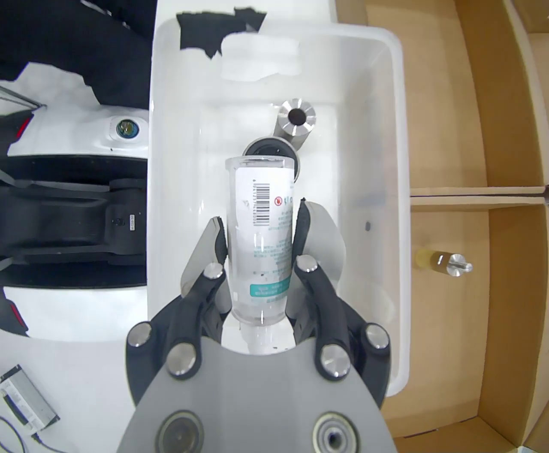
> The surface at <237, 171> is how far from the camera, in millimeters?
103 mm.
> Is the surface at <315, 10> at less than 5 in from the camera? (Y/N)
N.
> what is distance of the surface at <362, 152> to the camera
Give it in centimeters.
20.8 cm.
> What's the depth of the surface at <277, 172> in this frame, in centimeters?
10.3 cm.
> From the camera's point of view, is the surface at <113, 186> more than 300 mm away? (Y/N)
Y.
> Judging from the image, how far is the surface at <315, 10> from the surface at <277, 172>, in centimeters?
30.0 cm.
